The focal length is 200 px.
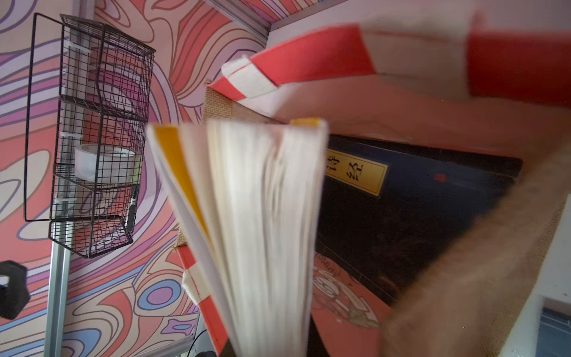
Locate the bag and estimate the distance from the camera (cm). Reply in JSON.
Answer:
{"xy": [309, 61], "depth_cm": 11.7}

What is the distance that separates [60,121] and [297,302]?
21.97 inches

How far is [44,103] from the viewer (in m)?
0.38

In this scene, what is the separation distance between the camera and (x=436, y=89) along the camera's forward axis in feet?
0.26

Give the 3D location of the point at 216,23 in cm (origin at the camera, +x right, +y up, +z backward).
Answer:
(-15.8, 38.6, -53.3)

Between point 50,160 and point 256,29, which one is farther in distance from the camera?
point 256,29

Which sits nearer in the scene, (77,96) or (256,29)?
(77,96)

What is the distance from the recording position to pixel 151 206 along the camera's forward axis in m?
0.56

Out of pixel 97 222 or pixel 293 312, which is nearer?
pixel 293 312

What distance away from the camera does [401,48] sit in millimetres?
73

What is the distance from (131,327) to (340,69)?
84.3cm

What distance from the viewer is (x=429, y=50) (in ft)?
0.22

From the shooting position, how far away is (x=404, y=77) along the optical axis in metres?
0.09

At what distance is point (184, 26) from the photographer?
49.6cm

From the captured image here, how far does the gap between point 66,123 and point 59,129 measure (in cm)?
1.7

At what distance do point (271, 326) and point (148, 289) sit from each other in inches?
28.69

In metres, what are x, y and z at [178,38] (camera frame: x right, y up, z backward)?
(-0.241, 0.322, -0.494)

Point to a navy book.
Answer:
[401,201]

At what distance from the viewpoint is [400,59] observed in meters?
0.08
